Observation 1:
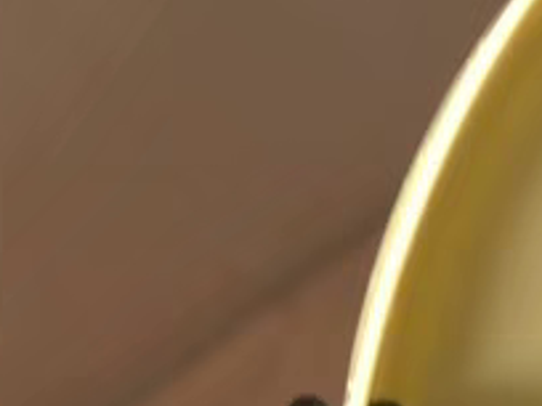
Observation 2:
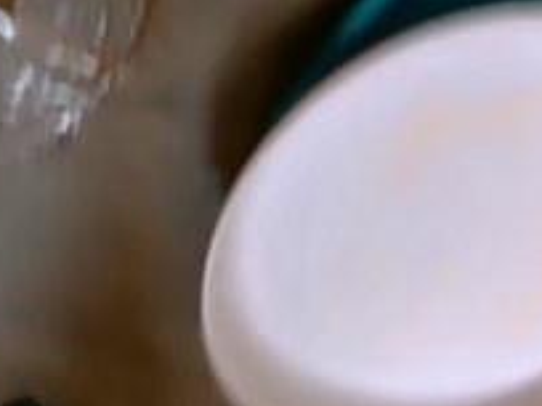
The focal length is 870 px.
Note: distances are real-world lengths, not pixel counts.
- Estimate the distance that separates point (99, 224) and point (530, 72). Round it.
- My estimate is 15 cm.
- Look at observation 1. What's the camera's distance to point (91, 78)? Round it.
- Close to 58 cm.
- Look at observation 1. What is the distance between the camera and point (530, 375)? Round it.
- Estimated at 10 cm.
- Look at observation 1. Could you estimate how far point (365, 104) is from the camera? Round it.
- It's roughly 59 cm from the lens.
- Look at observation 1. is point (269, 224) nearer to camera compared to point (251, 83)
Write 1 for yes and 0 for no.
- 0
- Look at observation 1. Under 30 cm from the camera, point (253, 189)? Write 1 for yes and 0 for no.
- 0
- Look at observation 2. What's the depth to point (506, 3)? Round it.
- Maybe 25 cm.
